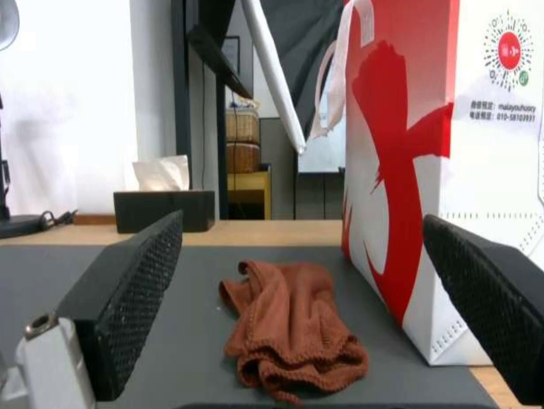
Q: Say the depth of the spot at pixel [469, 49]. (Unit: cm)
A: 21.2
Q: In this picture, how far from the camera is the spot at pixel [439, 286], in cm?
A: 22.7
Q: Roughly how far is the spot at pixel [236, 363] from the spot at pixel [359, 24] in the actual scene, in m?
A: 0.318
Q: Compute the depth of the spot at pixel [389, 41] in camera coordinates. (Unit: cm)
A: 28.6
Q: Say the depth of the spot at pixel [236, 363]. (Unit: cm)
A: 24.7
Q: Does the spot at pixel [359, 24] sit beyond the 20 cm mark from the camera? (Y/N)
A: Y
